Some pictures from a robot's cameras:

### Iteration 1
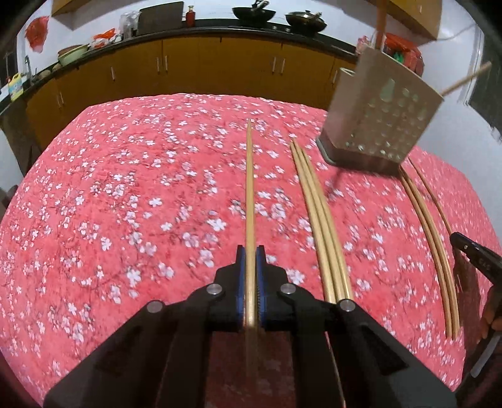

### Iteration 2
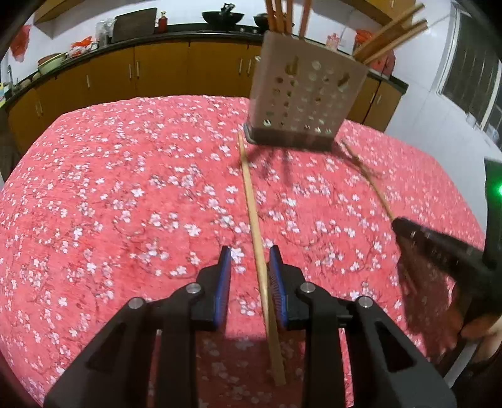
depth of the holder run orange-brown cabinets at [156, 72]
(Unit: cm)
95.4 cm
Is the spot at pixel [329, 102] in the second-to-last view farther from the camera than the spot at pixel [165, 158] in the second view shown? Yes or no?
yes
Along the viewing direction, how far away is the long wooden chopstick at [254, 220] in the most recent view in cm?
16.5 cm
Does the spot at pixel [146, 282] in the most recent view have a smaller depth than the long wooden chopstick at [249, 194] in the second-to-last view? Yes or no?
yes
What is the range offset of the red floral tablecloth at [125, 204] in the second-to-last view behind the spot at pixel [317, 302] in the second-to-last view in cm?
8.0 cm
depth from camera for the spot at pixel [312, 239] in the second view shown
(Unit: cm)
16.2 cm
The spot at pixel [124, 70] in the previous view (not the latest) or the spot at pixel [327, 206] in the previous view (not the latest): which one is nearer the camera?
the spot at pixel [327, 206] in the previous view (not the latest)
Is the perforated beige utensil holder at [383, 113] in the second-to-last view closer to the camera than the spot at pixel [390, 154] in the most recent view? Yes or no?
yes
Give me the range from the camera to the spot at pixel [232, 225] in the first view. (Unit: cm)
14.5 cm
